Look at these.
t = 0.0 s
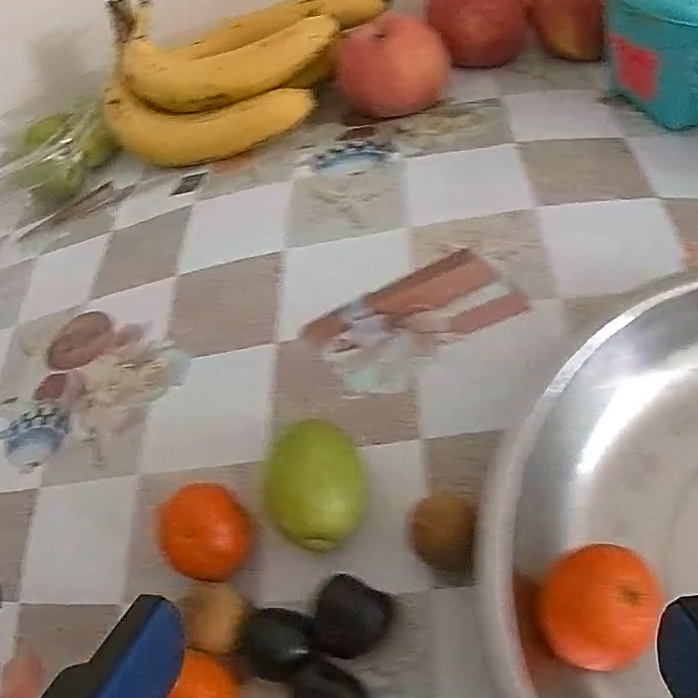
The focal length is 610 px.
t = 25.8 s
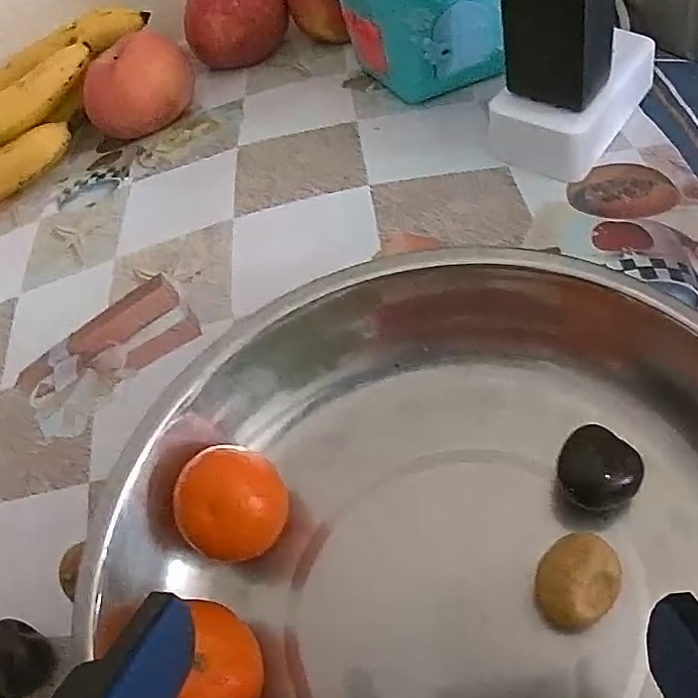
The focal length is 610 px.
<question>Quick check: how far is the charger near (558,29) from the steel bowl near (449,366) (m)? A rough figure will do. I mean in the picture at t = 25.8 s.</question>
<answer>0.15</answer>
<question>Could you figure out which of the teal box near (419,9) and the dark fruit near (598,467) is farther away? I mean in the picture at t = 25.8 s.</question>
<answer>teal box</answer>
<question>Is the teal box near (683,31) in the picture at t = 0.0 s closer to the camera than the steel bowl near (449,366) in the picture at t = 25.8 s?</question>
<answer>no</answer>
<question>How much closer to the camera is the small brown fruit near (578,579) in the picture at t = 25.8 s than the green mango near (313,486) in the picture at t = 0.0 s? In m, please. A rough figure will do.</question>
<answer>0.05</answer>
